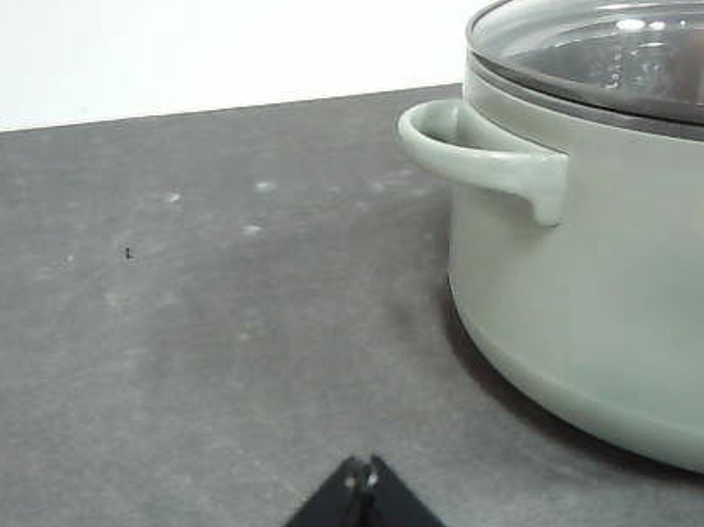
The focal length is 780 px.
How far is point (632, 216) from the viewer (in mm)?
240

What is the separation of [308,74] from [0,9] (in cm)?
26.6

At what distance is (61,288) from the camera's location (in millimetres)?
447

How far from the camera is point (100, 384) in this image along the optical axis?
0.361 meters

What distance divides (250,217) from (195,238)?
4.2cm

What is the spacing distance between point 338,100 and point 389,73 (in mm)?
65

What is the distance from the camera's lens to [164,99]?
2.419 feet

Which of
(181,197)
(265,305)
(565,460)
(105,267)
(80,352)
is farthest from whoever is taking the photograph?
(181,197)

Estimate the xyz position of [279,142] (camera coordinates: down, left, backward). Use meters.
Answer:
(-0.099, 0.059, -0.654)

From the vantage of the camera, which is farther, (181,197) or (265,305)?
(181,197)

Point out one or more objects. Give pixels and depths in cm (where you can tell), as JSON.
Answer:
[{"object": "tabletop", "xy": [109, 359], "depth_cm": 38.0}, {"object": "pot", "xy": [679, 324], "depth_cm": 24.3}, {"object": "lid", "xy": [692, 57]}]

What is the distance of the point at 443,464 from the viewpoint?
301mm

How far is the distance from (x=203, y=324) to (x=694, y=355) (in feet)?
0.801

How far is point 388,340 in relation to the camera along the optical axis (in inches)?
15.02

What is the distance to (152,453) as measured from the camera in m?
0.315

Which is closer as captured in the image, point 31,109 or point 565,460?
point 565,460

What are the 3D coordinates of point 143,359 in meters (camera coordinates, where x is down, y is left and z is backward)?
(0.047, 0.101, -0.378)

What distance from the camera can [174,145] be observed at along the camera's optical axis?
0.660 metres
